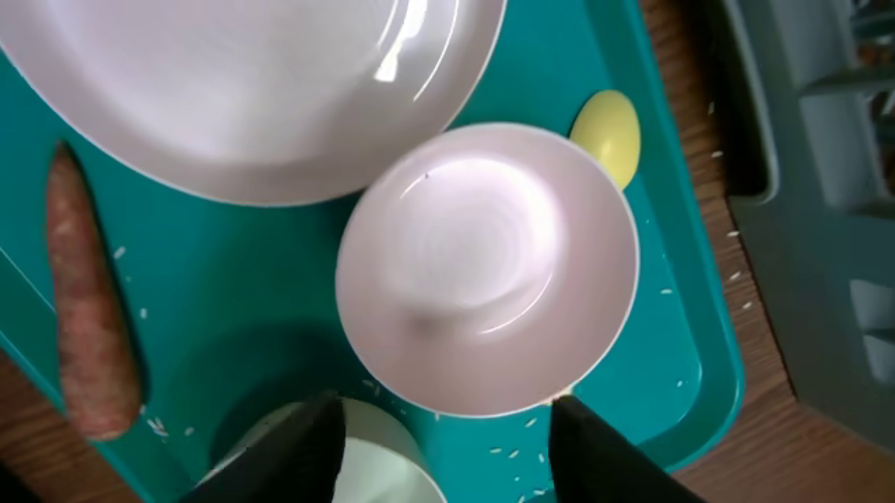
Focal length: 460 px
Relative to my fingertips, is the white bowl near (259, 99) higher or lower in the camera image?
higher
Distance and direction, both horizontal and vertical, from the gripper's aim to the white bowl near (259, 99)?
left: 0.076 meters / up: 0.047 meters
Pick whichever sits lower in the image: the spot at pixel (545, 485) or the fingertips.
the spot at pixel (545, 485)
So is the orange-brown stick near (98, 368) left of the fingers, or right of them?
left
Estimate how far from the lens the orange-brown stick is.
about 0.188 meters
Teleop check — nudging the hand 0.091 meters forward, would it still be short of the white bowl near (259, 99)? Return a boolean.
true
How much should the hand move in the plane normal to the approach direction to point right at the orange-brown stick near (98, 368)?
left: 0.146 meters / down: 0.054 meters
